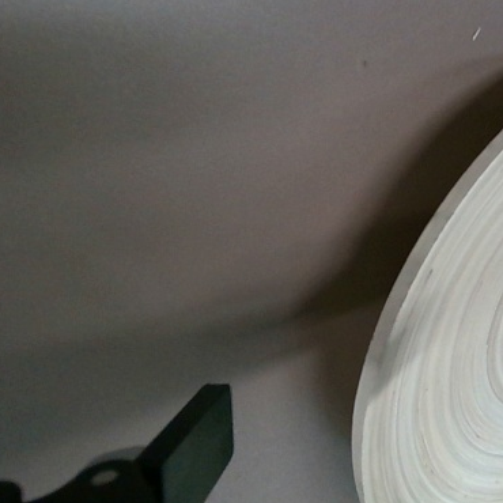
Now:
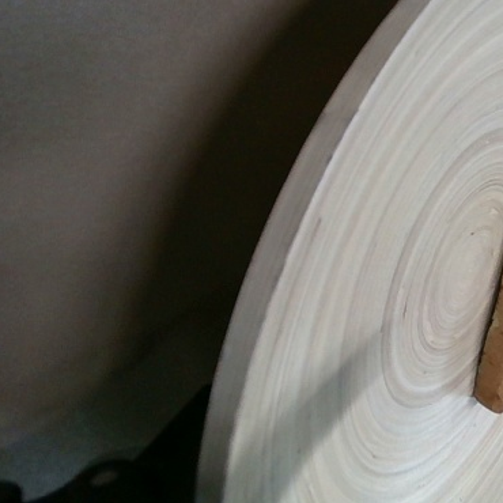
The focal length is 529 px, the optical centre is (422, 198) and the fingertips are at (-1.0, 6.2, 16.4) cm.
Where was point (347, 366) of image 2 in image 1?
[457, 363]
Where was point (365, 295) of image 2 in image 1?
[473, 316]
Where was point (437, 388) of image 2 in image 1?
out of view
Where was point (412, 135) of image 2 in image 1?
out of view
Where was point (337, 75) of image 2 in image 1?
[455, 179]
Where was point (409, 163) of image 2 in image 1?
out of view
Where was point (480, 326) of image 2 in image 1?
out of view
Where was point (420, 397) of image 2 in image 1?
out of view
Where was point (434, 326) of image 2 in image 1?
out of view
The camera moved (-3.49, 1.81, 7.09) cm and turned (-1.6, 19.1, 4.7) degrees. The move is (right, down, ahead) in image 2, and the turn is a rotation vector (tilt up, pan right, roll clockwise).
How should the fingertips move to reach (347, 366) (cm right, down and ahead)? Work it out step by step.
Same point in image 1: (457, 363)
Lens distortion: small
Without the rotation = (457, 363) rotated by (1.6, -19.1, -4.7) degrees = (291, 355)
Shift in x = 291 − 347 = -56 px
Pixels from centre = 291 − 422 = -131 px
Depth = (focal length × move right − pixels from centre × move ahead) ÷ shift = (529 × (-3.49) − (-131) × 7.09) ÷ (-56) = (-1846.21 − (-928.79)) ÷ (-56) = -917.42 ÷ (-56) = 16.4 cm
Right of the camera = (x − centre x) × depth ÷ focal length = (347 − 422) × 16.4 ÷ 529 = -2.3 cm
Down from the camera = (y − centre y) × depth ÷ focal length = (366 − 198) × 16.4 ÷ 529 = 5.2 cm
Offset = (right, down, depth) − fingertips = (-2.3, 5.2, 16.4) − (-1.0, 6.2, 16.4) = (-1.3, -1.0, 0.0) cm
Would closing now pinch that exact spot? maybe
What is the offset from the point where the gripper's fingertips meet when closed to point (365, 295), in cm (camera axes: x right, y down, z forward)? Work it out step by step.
Same point in image 1: (473, 316)
Lens distortion: small
Without the rotation = (473, 316) rotated by (1.6, -19.1, -4.7) degrees = (304, 306)
Shift in x = 304 − 365 = -61 px
Pixels from centre = 304 − 422 = -118 px
Depth = (focal length × move right − pixels from centre × move ahead) ÷ shift = (529 × (-3.49) − (-118) × 7.09) ÷ (-61) = (-1846.21 − (-836.62)) ÷ (-61) = -1009.59 ÷ (-61) = 16.6 cm
Right of the camera = (x − centre x) × depth ÷ focal length = (365 − 422) × 16.6 ÷ 529 = -1.8 cm
Down from the camera = (y − centre y) × depth ÷ focal length = (295 − 198) × 16.6 ÷ 529 = 3.0 cm
Offset = (right, down, depth) − fingertips = (-1.8, 3.0, 16.6) − (-1.0, 6.2, 16.4) = (-0.8, -3.2, 0.2) cm
Would closing now pinch that exact spot? no
